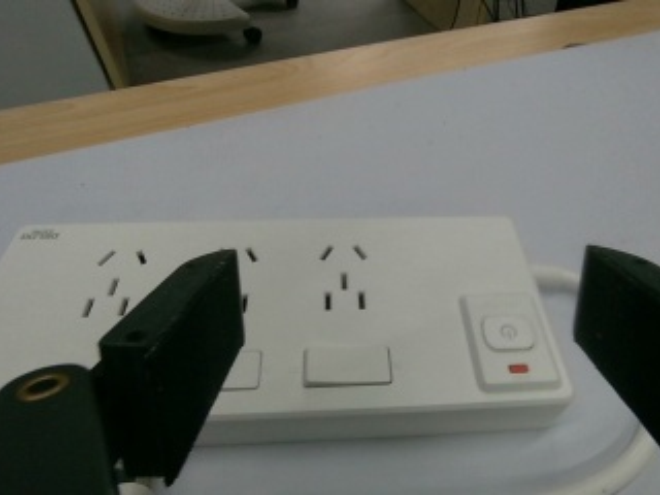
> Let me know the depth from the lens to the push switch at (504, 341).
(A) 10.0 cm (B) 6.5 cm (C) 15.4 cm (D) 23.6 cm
C
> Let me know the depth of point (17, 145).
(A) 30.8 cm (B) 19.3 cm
A
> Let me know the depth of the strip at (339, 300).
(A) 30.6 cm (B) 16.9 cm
B
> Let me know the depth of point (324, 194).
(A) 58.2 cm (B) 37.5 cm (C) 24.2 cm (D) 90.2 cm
C
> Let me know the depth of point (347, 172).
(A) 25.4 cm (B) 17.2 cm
A
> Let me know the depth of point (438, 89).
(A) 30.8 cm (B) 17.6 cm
A
